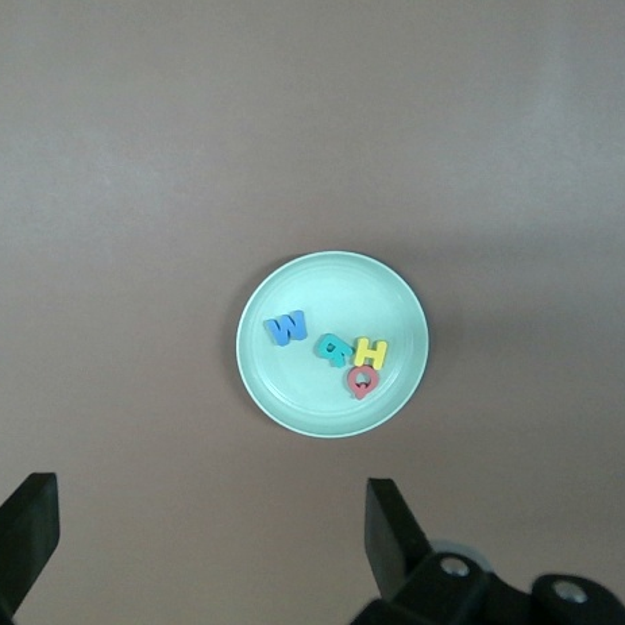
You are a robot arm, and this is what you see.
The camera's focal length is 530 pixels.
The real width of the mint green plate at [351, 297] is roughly 19.8 cm.
